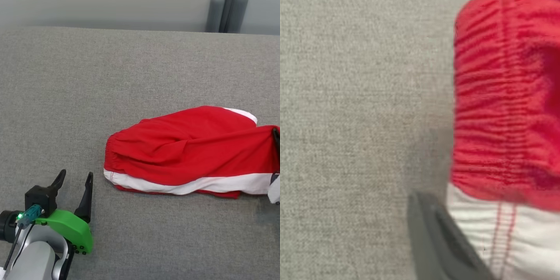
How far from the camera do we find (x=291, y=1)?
0.771 ft

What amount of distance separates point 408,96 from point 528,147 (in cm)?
8.1

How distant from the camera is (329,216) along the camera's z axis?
14.9 cm

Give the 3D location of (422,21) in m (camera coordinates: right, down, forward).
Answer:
(0.001, -0.059, 0.244)

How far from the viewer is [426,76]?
212 mm

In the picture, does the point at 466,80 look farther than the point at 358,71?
No

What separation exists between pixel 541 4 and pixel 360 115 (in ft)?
0.258

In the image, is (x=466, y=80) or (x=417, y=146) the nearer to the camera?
(x=466, y=80)

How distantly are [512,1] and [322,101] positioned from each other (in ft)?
0.272

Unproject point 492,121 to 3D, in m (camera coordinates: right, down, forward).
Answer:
(0.018, -0.005, 0.131)

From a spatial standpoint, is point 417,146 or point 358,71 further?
point 358,71

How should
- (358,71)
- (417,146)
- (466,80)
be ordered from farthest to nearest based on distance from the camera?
(358,71) > (417,146) > (466,80)

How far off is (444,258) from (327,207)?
0.244ft

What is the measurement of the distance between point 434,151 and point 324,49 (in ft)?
0.238

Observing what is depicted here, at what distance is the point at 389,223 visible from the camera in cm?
15.4

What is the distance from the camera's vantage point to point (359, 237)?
147mm

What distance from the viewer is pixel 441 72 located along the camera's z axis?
0.710 feet

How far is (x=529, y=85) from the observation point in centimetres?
13.0

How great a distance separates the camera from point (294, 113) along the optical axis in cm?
17.8

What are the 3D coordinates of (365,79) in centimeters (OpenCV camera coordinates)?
(-2.3, -2.6, 20.1)

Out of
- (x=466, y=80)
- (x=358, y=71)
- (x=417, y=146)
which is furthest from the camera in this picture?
(x=358, y=71)

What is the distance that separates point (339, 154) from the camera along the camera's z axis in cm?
16.8
